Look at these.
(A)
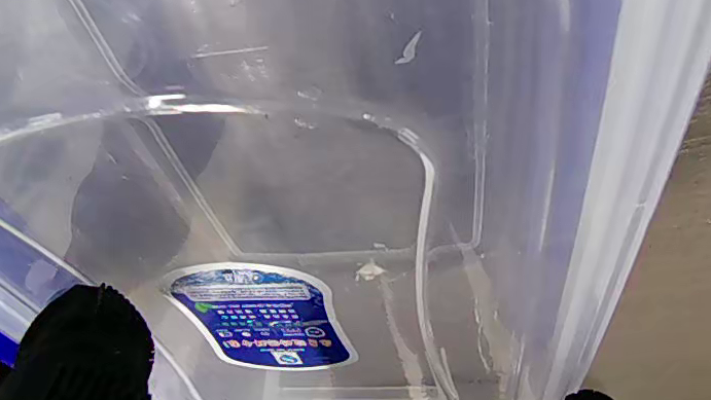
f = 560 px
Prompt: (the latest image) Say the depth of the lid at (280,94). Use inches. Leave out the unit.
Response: 5.0

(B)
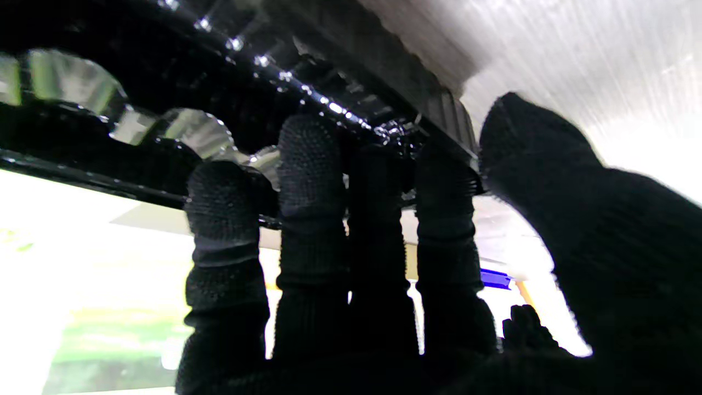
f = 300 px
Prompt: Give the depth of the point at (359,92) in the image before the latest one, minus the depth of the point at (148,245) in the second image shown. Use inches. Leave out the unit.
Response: -13.2

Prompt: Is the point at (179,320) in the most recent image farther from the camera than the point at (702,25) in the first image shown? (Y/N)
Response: Y

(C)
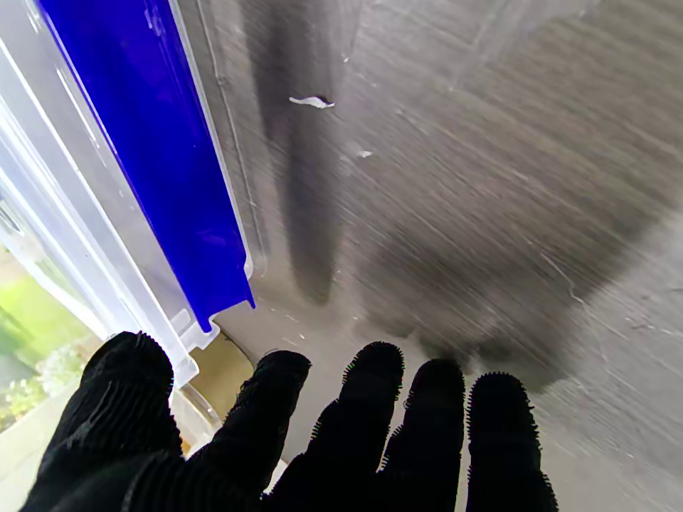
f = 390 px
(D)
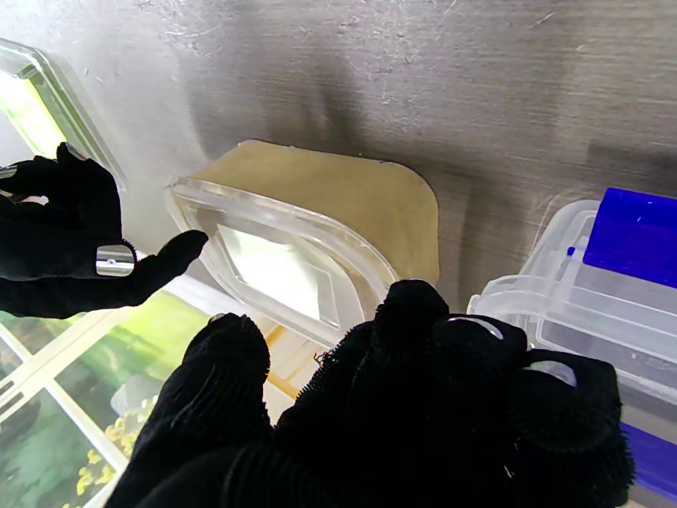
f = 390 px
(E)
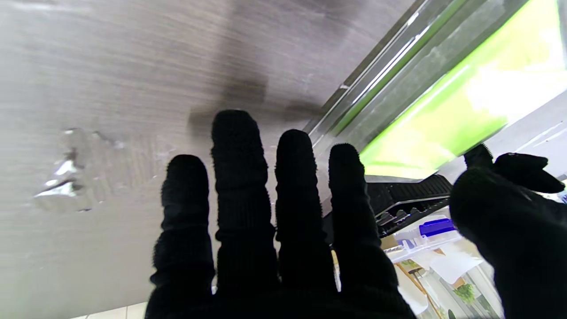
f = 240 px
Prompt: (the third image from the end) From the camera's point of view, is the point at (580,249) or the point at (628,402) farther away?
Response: point at (628,402)

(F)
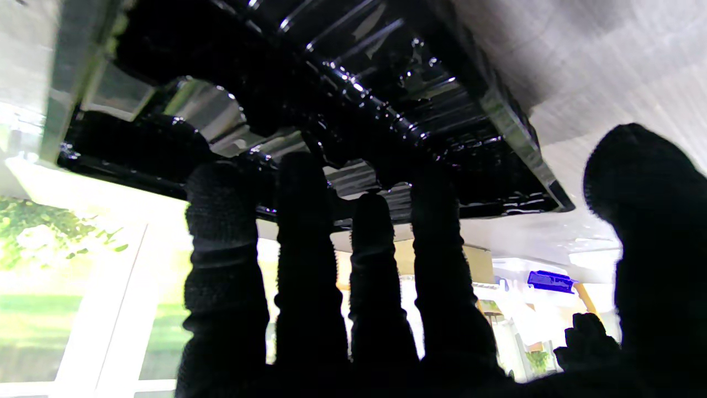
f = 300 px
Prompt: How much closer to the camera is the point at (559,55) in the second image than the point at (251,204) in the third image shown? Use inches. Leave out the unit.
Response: 2.7

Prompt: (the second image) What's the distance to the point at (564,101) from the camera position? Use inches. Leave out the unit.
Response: 4.7

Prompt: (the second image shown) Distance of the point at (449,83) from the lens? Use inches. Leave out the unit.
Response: 4.5

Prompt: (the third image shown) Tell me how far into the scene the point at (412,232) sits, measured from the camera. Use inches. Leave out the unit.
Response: 4.9

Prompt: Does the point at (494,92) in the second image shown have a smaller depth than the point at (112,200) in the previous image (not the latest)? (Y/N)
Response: Y

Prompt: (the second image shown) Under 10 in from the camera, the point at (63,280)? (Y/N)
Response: N

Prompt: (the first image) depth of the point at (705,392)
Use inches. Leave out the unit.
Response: 13.2

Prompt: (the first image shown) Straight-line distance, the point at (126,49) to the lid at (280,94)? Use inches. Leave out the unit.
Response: 1.3

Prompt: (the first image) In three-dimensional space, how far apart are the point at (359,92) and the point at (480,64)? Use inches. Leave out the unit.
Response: 1.0

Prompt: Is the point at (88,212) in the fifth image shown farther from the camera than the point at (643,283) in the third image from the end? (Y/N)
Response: Y

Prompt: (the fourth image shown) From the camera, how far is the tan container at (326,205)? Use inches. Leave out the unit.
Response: 6.7

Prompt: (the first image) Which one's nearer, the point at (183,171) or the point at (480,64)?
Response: point at (480,64)

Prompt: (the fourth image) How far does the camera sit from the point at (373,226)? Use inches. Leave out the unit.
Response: 6.5

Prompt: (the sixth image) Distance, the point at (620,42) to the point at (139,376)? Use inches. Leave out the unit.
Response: 22.6

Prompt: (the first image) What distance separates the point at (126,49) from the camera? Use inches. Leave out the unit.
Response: 4.7

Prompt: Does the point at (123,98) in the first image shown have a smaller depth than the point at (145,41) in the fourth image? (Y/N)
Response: Y

